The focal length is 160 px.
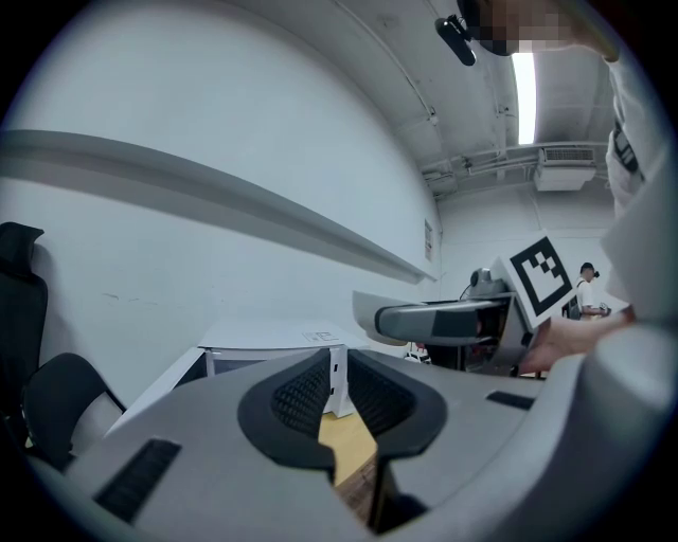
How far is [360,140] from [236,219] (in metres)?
1.117

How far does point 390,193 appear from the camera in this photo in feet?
4.370

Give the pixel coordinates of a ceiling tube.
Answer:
(523,94)

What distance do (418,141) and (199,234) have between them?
8.470ft

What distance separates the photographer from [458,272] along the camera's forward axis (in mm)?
2269

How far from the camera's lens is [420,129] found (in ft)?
4.931

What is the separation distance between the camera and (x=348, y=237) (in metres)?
1.052

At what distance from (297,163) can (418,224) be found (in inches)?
64.87

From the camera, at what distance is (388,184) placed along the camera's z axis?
131.4cm

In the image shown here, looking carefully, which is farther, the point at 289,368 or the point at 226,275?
the point at 226,275

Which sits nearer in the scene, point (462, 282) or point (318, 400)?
point (318, 400)

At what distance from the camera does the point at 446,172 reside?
6.641ft

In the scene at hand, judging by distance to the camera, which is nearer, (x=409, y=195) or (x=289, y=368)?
(x=289, y=368)

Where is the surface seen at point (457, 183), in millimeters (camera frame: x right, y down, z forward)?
(2091, -1531, 2248)

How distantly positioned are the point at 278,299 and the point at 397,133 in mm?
2344

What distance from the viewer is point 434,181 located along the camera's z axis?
2295 millimetres

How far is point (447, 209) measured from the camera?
101.86 inches

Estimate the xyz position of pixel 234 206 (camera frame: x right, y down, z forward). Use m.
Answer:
(-0.473, -0.286, 0.623)
